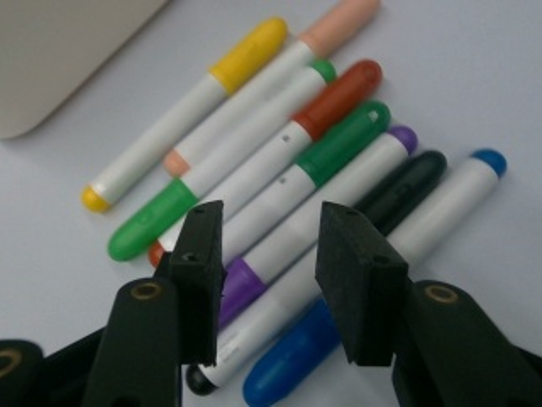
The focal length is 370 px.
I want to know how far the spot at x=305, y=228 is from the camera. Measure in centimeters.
15.5 cm.
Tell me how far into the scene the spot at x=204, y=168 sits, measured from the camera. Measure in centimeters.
16.8 cm.
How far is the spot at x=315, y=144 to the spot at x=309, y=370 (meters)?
0.093 m.
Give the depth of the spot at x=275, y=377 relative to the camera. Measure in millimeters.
137 mm.
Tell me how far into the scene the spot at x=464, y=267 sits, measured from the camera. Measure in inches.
6.1 in.
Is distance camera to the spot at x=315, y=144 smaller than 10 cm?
No.
